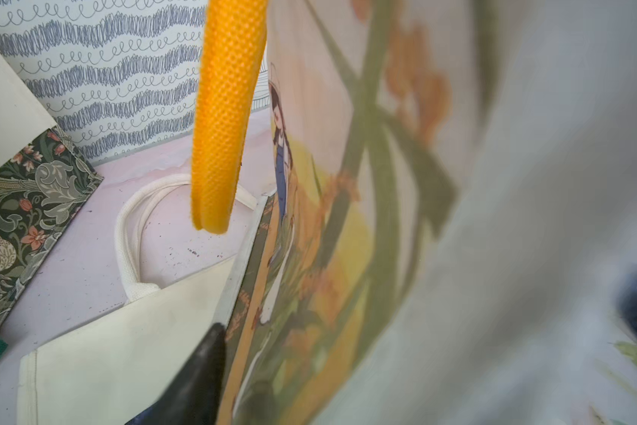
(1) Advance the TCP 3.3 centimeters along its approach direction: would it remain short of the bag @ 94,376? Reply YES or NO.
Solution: YES.
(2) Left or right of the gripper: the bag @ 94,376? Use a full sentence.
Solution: With respect to the fingers, the bag @ 94,376 is located on the left.
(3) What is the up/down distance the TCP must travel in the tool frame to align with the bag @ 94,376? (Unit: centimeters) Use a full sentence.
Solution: Measured in the wrist cam image, the bag @ 94,376's vertical distance from the end effector's aim line is 16 centimeters down.
